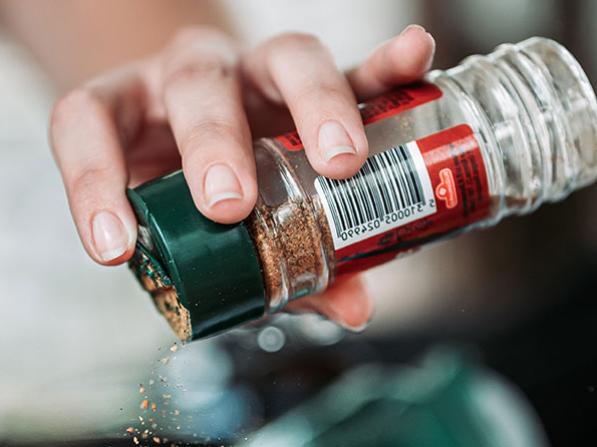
[request] Estimate the true distance between the clear glass bottle body seen at <506, 134> and the green plastic cap seen at <194, 262>. A rough figure will do.
[reply] 8 cm.
[request] Not the length, the width: how wide is the clear glass bottle body? A rough figure will do.
[reply] 4 cm.
[request] What does the spice jar seen at <389, 198> measure lengthwise? A rough figure will do.
[reply] 11 cm.
